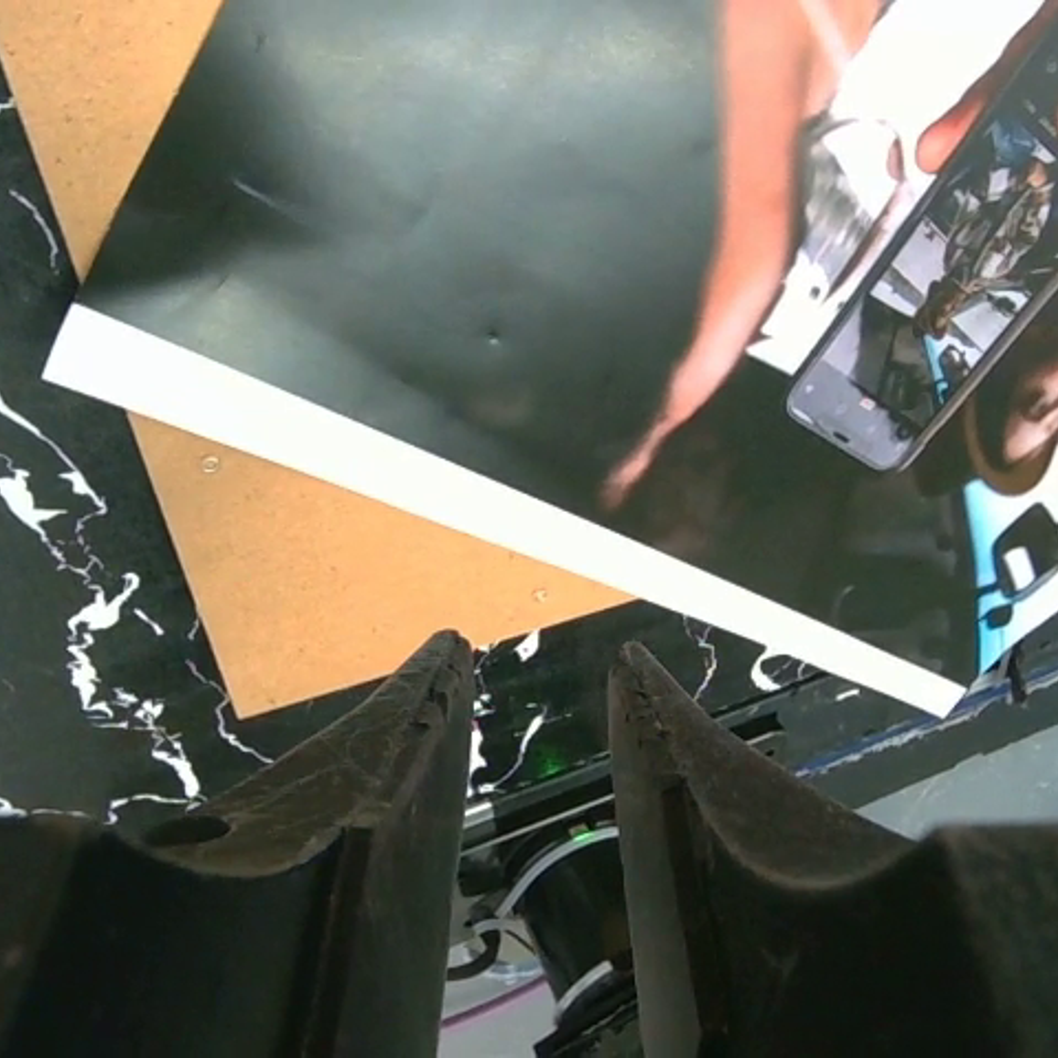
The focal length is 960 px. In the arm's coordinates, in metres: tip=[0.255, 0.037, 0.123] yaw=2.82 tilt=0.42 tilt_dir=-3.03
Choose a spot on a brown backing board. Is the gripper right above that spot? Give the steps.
Brown backing board: pixel (325, 574)
Going straight down, the gripper lands at: (373, 350)
Error right in the picture ≈ -0.022 m
Error up in the picture ≈ -0.065 m
Picture right, in the arm's axes = (cos(yaw), sin(yaw)) = (cos(2.82), sin(2.82)) = (-0.949, 0.316)
Picture up, in the arm's axes = (-sin(yaw), cos(yaw)) = (-0.316, -0.949)
Move = error right · picture right + error up · picture up = -0.022 · (-0.949, 0.316) + (-0.065) · (-0.316, -0.949) = (0.041, 0.055) m
New position = tip + move = (0.255, 0.037) + (0.041, 0.055) = (0.296, 0.092) m
Distance to move = √(0.041² + 0.055²) = 0.069 m
Lined up (within 0.02 m)? 0.069 ≥ 0.02, so no
